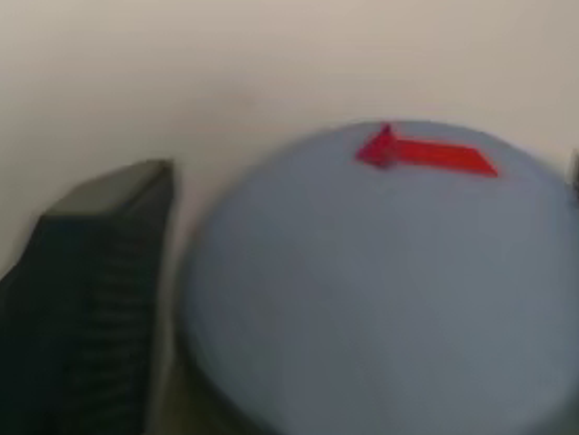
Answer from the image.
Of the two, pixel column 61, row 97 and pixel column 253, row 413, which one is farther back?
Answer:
I'd go with pixel column 61, row 97.
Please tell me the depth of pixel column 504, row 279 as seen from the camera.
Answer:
It's 0.085 m away.
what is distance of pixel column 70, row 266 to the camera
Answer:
Maybe 0.071 m.
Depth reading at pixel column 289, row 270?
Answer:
Roughly 0.088 m from the viewpoint.
